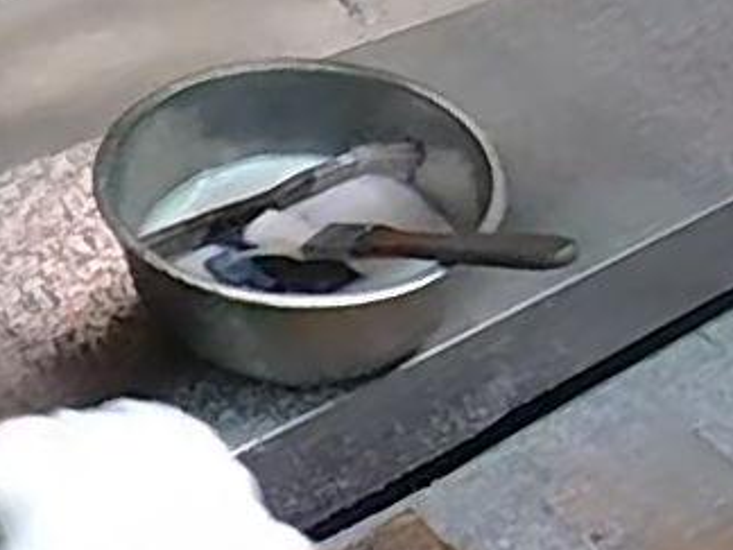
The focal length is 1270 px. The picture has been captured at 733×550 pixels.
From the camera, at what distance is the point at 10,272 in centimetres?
64.4

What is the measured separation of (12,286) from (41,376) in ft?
0.215

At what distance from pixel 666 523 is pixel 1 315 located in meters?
0.334

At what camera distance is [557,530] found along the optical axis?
61.0 centimetres

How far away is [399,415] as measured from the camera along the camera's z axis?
2.085 ft

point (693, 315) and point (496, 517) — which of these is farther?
point (693, 315)

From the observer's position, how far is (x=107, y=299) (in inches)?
24.87

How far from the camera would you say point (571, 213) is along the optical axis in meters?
0.715

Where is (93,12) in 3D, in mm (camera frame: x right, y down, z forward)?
(-243, -233, 1110)

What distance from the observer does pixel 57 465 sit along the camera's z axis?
0.377 metres

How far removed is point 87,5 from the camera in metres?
1.124

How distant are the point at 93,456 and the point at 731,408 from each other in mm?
494

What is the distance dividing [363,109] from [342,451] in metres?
0.183

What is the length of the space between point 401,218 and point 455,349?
7.7cm

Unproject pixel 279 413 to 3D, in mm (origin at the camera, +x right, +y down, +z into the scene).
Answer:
(-41, 63, 588)

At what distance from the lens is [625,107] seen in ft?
2.628

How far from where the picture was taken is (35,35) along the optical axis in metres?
1.070

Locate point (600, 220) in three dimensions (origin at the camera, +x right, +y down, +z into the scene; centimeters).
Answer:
(12.8, -3.0, 70.4)

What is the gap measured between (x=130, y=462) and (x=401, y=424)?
26.4 cm
